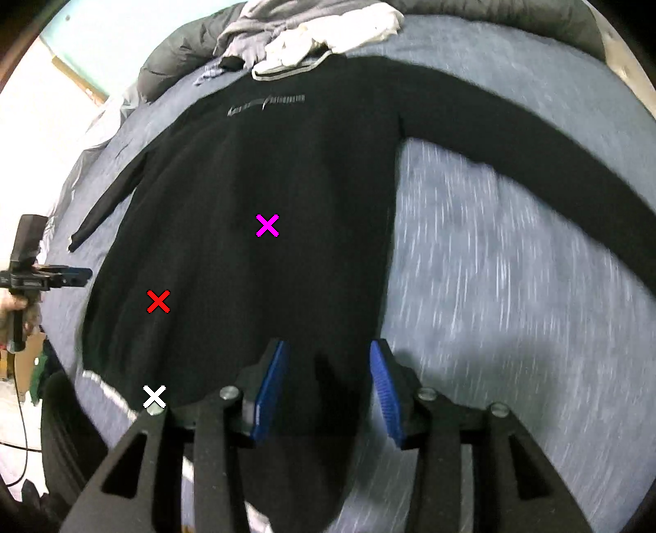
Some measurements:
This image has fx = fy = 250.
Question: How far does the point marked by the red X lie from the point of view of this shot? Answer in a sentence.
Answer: The distance from the camera to the point marked by the red X comes out to 21.5 cm.

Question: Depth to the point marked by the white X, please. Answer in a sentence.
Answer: In camera coordinates, the point marked by the white X has a depth of 17.6 cm.

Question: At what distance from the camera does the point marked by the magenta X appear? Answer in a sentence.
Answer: Judging by eye, the point marked by the magenta X is 20.0 cm from the camera.

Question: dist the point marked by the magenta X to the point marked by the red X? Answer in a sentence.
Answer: The segment joining the point marked by the magenta X and the point marked by the red X has a length of 13.9 cm.

